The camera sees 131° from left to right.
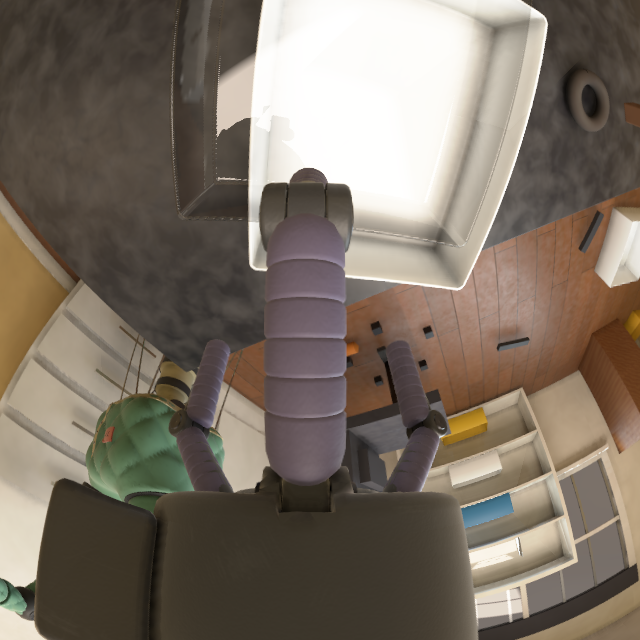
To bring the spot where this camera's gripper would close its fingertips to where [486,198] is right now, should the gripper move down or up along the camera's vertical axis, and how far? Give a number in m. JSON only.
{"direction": "up", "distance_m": 0.111}

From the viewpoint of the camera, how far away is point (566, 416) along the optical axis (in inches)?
74.89

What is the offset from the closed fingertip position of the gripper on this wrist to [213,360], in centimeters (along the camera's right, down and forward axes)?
(-4.8, 2.7, 0.2)

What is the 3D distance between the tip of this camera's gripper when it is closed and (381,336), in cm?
148.3

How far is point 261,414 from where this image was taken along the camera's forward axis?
2096 mm

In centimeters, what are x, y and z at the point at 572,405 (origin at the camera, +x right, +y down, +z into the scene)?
(254.6, 86.2, 192.1)

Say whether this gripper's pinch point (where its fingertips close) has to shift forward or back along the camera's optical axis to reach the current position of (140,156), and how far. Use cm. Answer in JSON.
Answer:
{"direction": "forward", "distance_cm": 10.5}

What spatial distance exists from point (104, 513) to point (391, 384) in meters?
1.53

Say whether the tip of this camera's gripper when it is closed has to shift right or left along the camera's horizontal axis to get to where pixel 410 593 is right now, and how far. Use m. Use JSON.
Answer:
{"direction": "right", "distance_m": 0.019}

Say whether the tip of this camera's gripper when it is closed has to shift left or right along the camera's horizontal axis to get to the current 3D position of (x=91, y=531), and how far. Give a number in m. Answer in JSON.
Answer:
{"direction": "left", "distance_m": 0.034}

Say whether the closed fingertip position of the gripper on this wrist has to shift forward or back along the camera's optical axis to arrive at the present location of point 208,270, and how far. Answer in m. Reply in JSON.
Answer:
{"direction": "forward", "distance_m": 0.222}

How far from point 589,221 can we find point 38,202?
2.12 meters

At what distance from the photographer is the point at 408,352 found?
5.61 inches

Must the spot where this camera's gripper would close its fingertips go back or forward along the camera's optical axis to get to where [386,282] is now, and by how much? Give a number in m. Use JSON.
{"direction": "forward", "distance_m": 0.244}

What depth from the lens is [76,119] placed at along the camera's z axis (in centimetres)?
18.3

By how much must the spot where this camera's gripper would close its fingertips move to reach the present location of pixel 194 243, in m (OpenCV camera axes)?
(-0.154, -0.091, 0.192)

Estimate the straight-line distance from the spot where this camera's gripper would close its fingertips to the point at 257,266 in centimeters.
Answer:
13.8

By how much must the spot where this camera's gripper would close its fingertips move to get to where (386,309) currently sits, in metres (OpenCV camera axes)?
(0.351, -0.048, 1.296)

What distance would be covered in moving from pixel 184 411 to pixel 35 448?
1199 mm

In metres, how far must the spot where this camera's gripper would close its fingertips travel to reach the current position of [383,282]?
0.27
